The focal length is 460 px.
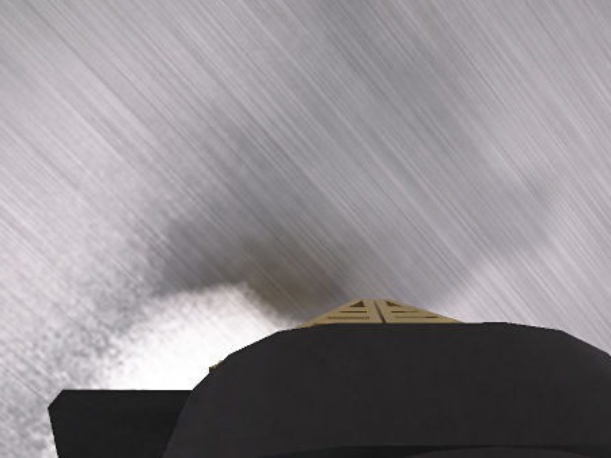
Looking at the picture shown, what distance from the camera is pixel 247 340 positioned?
15.0cm

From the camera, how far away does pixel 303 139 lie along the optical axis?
0.489 feet

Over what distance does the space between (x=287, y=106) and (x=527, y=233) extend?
9.7cm

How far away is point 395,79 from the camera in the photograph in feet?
0.502

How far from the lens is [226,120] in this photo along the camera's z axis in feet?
0.473

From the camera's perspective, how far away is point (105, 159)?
0.139 meters

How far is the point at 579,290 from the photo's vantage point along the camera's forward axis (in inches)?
6.75

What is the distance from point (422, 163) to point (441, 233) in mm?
25

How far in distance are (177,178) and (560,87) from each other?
13.6 cm

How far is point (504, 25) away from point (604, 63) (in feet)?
0.139

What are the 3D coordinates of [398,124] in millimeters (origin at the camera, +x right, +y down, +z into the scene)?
(31, -35, 154)

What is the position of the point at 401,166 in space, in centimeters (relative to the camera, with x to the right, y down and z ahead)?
(3.2, -2.1, 15.5)

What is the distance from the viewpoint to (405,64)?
0.153m

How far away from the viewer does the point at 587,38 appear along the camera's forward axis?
16.4 centimetres

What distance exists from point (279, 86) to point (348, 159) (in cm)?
3.2

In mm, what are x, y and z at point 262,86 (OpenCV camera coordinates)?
(-13, -44, 146)

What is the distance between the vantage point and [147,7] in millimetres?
138
